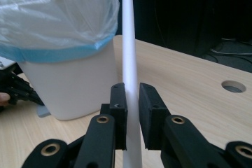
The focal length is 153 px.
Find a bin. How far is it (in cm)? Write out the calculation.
Position in the image: (69, 87)
Edges: (37, 92), (116, 74)
Span in the image = sqrt((116 - 37)^2 + (92 - 74)^2) = 81 px
Real span: about 16.6 cm
Depth = focal length * real span / span in the image = 153 * 16.6 / 81 = 31.4 cm
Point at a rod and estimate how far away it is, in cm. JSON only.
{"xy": [129, 70], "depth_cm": 11.4}
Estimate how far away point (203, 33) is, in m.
1.423
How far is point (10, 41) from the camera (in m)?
0.216
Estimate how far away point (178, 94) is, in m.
0.369
